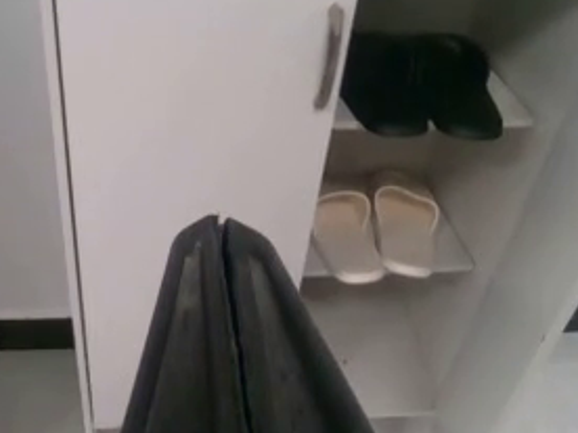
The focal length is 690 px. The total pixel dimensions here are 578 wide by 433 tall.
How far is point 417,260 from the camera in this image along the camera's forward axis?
2.702ft

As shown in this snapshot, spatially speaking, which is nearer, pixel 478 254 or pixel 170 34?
pixel 170 34

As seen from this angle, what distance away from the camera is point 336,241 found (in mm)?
838

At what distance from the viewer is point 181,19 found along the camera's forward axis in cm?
53.5

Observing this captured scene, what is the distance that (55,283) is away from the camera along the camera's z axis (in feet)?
3.266

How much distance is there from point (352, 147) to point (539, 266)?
0.307 meters

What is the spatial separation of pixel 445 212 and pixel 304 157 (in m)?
0.345

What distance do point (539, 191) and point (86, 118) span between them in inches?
17.66

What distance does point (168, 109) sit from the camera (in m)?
0.577

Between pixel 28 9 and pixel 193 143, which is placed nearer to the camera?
pixel 193 143

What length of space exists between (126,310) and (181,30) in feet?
1.011

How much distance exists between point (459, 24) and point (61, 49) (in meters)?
0.527

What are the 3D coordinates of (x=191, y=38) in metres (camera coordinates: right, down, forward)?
(-0.079, -0.140, 0.546)

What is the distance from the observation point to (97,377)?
29.76 inches

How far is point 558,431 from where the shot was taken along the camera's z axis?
1.098 metres

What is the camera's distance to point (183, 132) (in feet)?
1.949

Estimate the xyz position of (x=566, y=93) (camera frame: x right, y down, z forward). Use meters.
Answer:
(0.247, -0.111, 0.691)

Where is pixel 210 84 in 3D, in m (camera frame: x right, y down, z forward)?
(-0.067, -0.108, 0.573)

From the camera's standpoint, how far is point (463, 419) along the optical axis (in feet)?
2.835

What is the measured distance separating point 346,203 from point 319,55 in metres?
0.321

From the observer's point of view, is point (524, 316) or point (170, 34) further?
point (524, 316)
